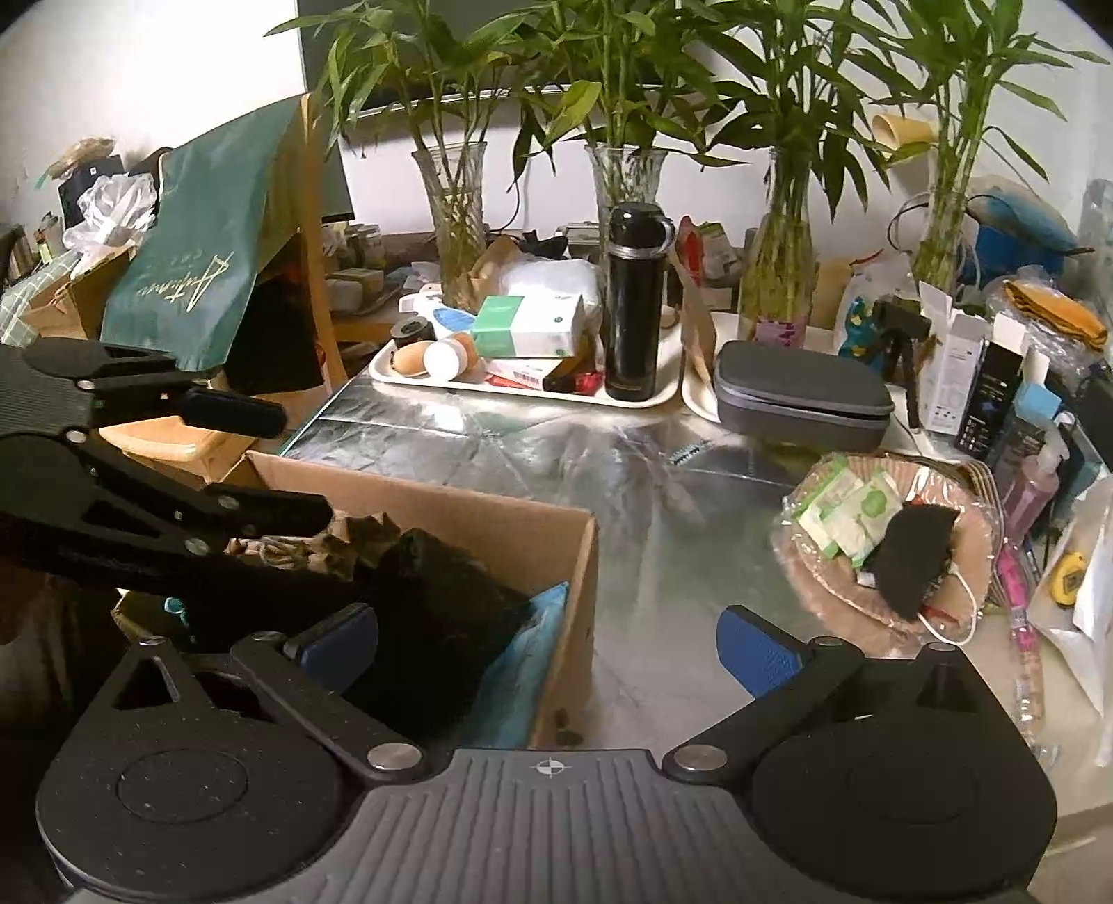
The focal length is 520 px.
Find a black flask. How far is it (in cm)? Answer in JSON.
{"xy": [639, 233], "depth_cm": 49.1}
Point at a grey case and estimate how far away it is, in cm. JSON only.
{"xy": [801, 397], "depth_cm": 48.9}
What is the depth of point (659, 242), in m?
0.496
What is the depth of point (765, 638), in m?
0.106
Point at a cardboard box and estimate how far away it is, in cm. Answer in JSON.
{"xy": [535, 547], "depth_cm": 30.5}
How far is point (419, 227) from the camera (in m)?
1.266
